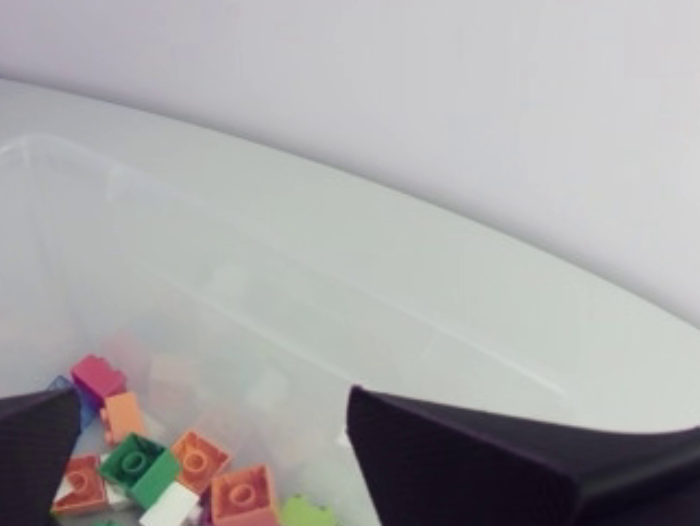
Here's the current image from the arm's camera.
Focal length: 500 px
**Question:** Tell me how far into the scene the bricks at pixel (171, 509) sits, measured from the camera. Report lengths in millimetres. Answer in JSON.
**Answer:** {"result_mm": 227}

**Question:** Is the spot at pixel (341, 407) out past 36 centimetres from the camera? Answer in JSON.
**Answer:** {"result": false}

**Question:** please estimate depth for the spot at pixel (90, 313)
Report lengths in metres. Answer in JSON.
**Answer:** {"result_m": 0.252}

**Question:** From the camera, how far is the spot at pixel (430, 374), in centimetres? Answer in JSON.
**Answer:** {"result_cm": 17.1}

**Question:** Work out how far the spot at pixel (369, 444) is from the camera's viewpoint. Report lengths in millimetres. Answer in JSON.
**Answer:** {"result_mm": 99}

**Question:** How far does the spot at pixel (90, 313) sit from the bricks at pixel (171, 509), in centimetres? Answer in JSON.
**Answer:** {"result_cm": 12.0}

